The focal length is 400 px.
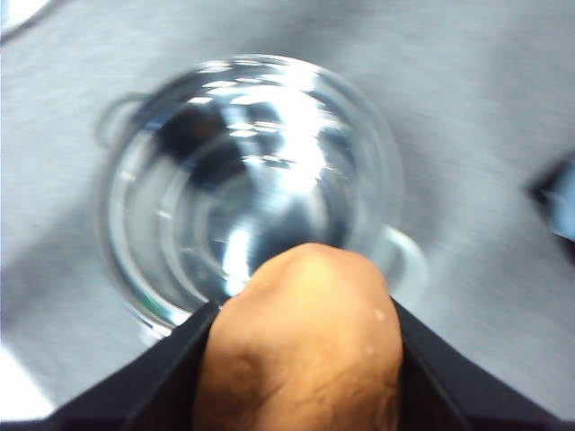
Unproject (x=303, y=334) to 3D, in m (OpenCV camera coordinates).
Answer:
(0.002, 0.024, 0.082)

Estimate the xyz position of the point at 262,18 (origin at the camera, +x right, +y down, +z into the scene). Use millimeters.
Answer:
(-41, -253, 525)

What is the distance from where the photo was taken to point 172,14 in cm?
54.4

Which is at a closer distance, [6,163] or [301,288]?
[301,288]

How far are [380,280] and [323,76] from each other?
0.843ft

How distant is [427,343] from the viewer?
0.300 ft

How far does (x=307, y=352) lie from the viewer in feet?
0.265

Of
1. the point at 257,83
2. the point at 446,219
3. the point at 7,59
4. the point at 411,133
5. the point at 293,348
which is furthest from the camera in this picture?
the point at 7,59

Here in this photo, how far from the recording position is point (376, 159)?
12.18 inches

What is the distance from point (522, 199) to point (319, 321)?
16.12 inches

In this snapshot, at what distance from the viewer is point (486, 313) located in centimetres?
39.4

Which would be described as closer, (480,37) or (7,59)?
(480,37)

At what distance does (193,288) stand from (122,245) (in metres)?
0.080

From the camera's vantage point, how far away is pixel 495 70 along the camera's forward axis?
46.6cm

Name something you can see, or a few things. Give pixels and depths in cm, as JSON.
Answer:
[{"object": "open sage-green steamer", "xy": [243, 180], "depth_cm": 43.3}, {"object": "orange-brown potato", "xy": [305, 341], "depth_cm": 8.1}]

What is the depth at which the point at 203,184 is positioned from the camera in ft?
1.385

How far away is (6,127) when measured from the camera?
1.715 feet

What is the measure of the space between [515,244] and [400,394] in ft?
1.225
